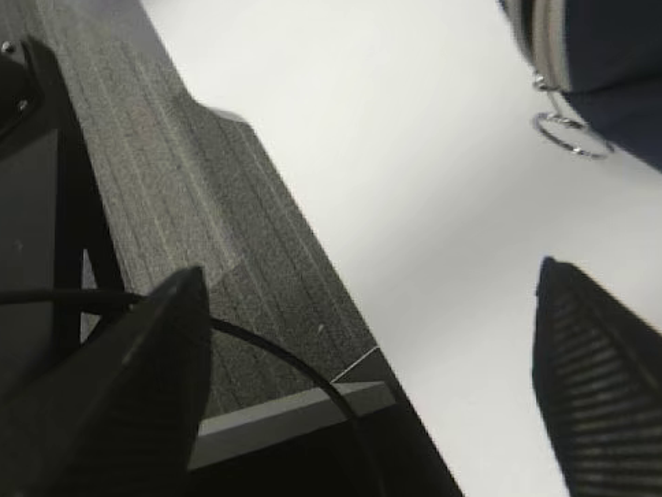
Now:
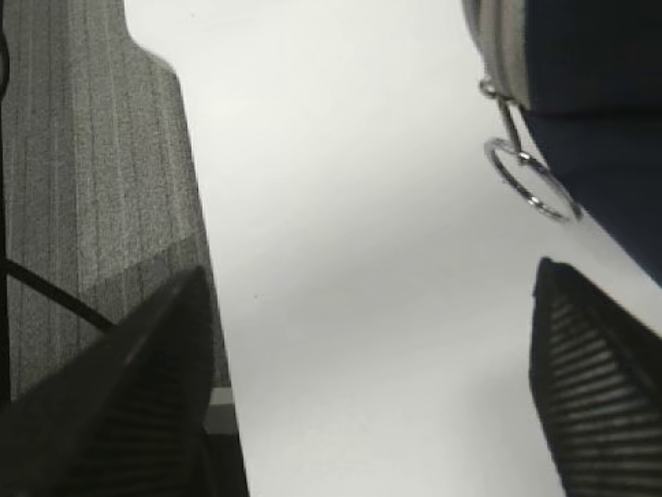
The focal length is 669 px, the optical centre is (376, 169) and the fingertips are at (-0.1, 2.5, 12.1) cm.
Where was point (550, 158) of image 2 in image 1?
[588, 119]
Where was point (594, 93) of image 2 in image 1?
[618, 72]
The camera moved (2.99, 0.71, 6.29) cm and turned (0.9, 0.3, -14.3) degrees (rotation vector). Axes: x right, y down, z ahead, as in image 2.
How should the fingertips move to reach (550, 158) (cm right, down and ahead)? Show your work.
Match in image 1: (588, 119)
Lens distortion: small
With the camera's turn undone = (588, 119) rotated by (-0.9, -0.3, 14.3) degrees = (589, 183)
Shift in x = 589 − 550 = 39 px
Pixels from centre = 589 − 376 = 213 px
Depth = (focal length × move right − pixels from centre × move ahead) ÷ shift = (669 × 2.99 − 213 × 6.29) ÷ 39 = (2000.31 − 1339.77) ÷ 39 = 660.54 ÷ 39 = 16.9 cm
Right of the camera = (x − centre x) × depth ÷ focal length = (550 − 376) × 16.9 ÷ 669 = 4.4 cm
Down from the camera = (y − centre y) × depth ÷ focal length = (158 − 169) × 16.9 ÷ 669 = -0.3 cm
Offset = (right, down, depth) − fingertips = (4.4, -0.3, 16.9) − (-0.1, 2.5, 12.1) = (4.5, -2.8, 4.8) cm
Between the fingers? no
